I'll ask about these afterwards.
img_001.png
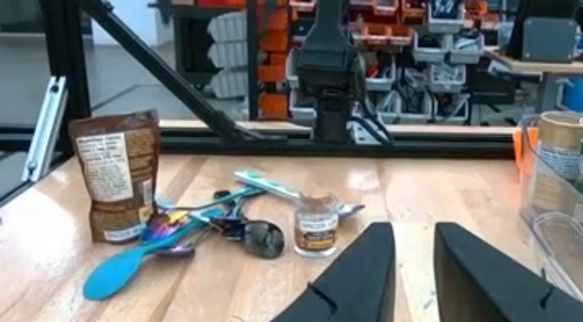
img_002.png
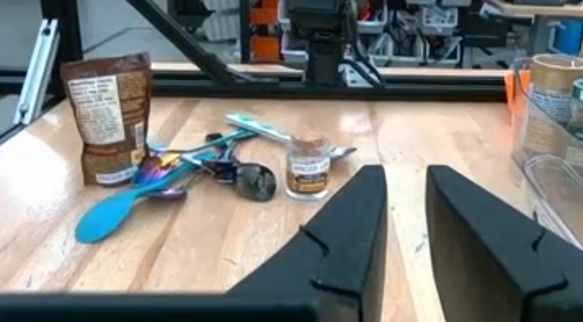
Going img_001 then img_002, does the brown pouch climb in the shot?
yes
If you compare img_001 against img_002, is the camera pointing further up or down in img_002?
down
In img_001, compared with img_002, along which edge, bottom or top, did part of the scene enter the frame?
top
